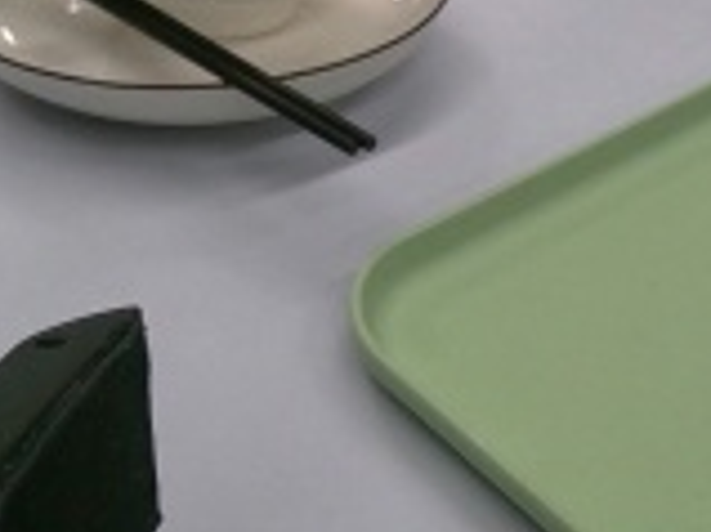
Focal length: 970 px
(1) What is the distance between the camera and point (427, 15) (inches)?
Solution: Around 12.9 inches.
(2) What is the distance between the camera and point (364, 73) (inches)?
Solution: Around 12.4 inches.
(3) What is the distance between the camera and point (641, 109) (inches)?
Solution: Around 13.6 inches.
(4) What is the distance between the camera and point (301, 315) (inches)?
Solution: Around 10.3 inches.
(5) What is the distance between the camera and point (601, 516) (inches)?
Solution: Around 8.0 inches.
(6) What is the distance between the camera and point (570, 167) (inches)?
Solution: Around 11.6 inches.
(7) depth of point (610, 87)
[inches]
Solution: Around 14.1 inches.
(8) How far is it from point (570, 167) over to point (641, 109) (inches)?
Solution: Around 2.6 inches.
